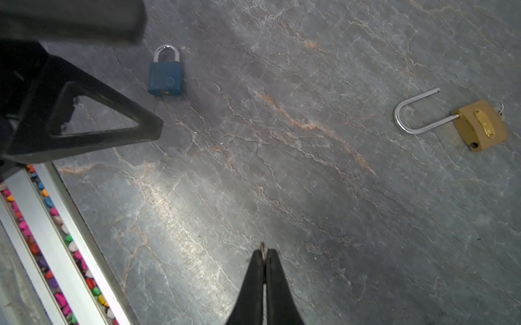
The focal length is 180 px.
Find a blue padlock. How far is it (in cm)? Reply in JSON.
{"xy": [166, 76], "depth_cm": 22.0}
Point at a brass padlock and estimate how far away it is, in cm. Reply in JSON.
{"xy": [479, 125], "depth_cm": 23.3}
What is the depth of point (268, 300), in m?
0.07
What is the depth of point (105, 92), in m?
0.13
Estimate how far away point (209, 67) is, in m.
0.24
